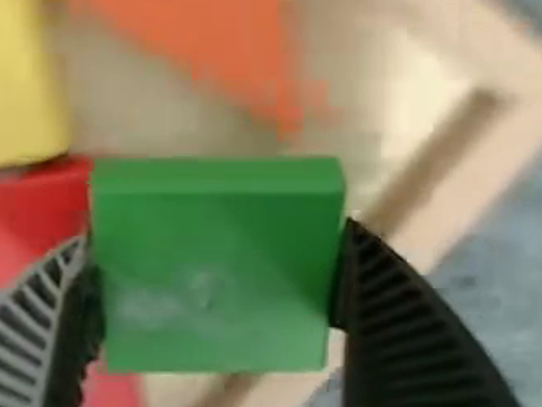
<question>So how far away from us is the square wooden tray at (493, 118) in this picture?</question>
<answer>13.1 cm, roughly.</answer>
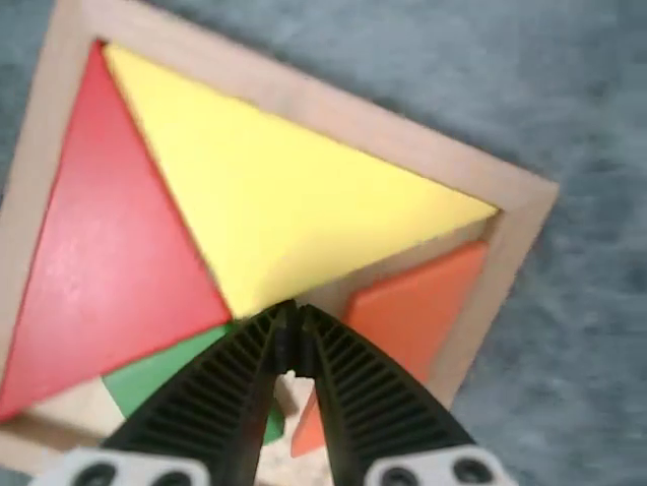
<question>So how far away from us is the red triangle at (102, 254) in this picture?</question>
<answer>12.0 cm, roughly.</answer>
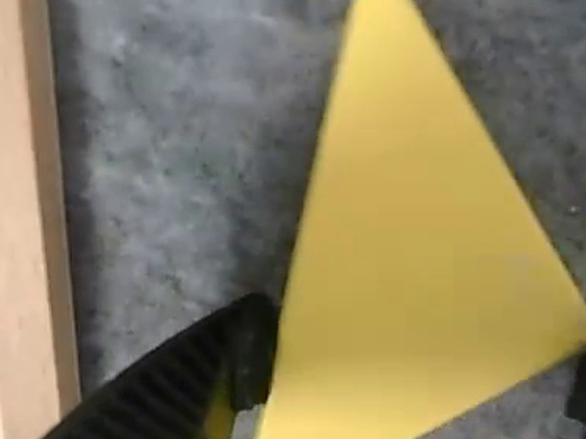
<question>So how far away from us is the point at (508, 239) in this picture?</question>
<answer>10.6 cm, roughly.</answer>
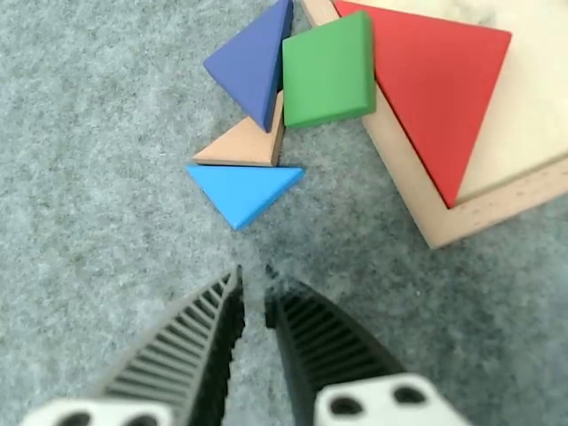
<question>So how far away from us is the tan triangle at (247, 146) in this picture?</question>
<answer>16.1 cm, roughly.</answer>
